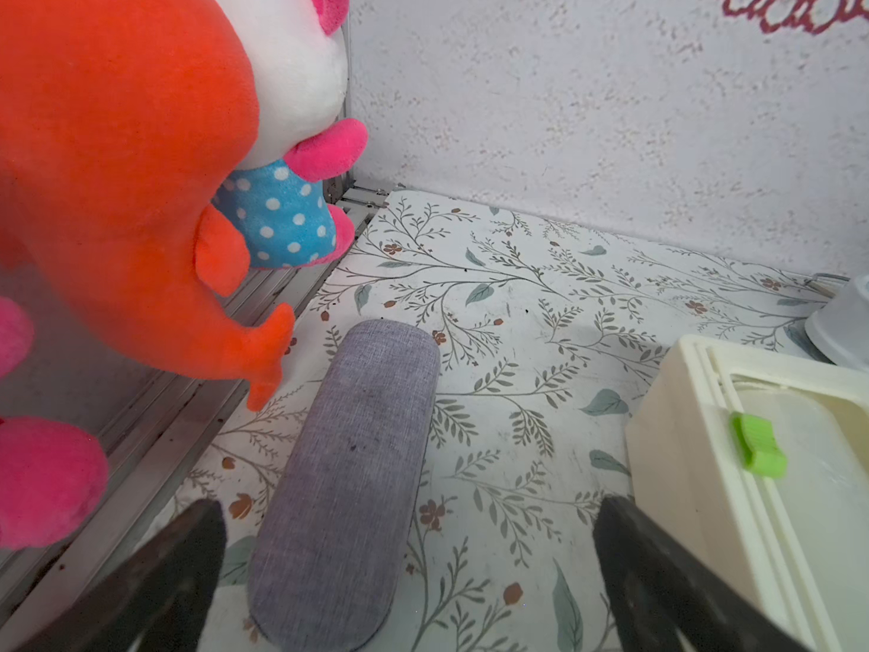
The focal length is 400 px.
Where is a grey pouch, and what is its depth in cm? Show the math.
Location: (338, 483)
Opposite edges: (285, 467), (413, 511)
Apparent size = sqrt((413 - 285)**2 + (511 - 467)**2) = 135 px
Physical size ~ 6.0 cm
Distance from the camera = focal length * physical size / apparent size = 400 * 6.0 / 135 = 17.8 cm
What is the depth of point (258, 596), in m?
0.151
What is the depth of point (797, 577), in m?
0.122
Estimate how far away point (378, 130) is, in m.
0.456
